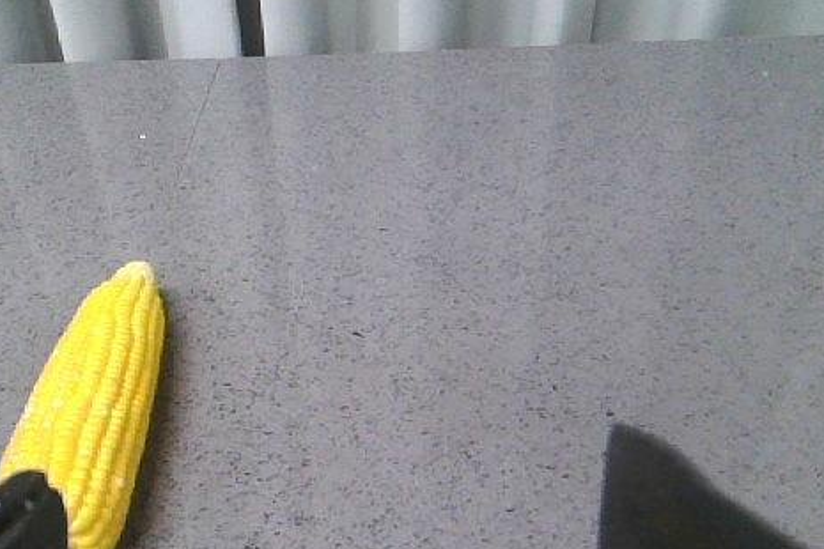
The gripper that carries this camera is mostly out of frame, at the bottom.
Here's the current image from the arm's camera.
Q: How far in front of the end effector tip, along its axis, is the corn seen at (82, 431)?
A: 197 mm.
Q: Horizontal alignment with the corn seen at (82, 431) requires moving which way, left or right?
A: Left.
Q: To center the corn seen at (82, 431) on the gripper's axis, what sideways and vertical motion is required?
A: Left: 97 mm, then down: 99 mm.
